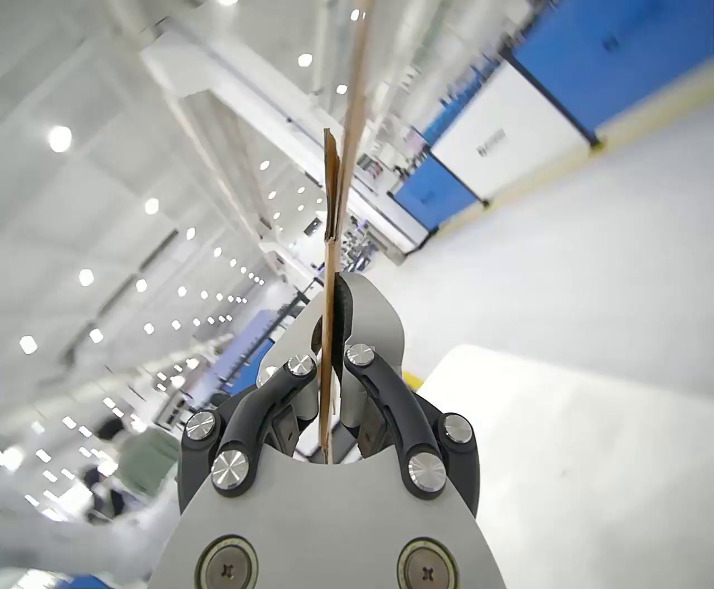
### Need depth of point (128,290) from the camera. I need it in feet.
around 14.5ft

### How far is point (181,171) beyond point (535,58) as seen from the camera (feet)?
around 6.0ft

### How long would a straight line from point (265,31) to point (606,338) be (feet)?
around 15.3ft

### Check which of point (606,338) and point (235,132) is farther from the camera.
point (235,132)

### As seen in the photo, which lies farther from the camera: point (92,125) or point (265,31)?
point (265,31)

